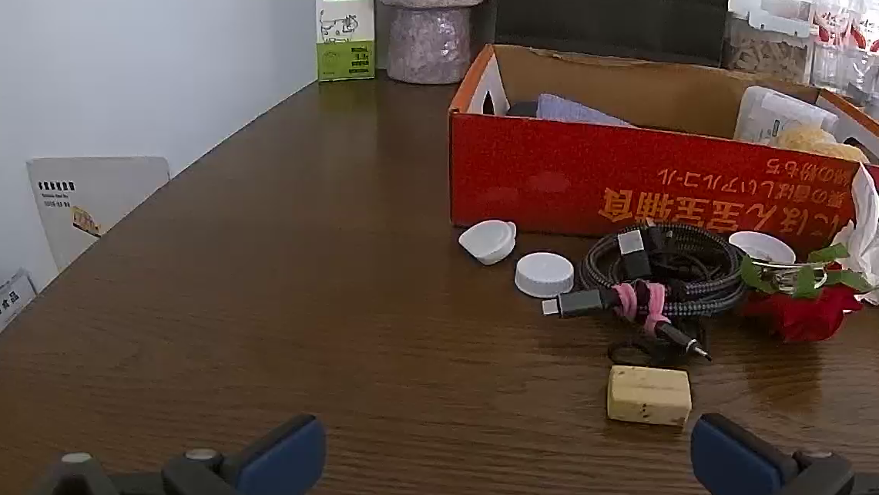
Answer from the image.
The real-world width of the yellow eraser is close to 2.3 centimetres.
The depth at the milk carton is 62.3 centimetres.
The distance from the camera to the red cardboard box is 31.7 centimetres.
